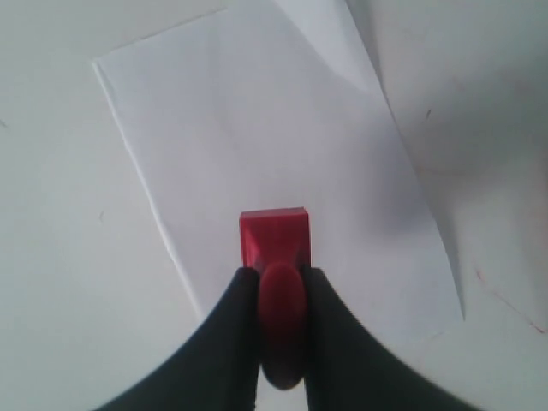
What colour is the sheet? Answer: The sheet is white, with a slightly bluish-grey tint.
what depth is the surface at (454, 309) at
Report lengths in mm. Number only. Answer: 171
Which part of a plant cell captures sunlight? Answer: The chloroplast
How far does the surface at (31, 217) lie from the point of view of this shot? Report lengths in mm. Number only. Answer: 169
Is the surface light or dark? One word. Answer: Light
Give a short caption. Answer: A dark gripper holds a red object above a pale sheet lying on a light surface.
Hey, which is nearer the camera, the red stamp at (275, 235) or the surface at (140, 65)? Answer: red stamp at (275, 235)
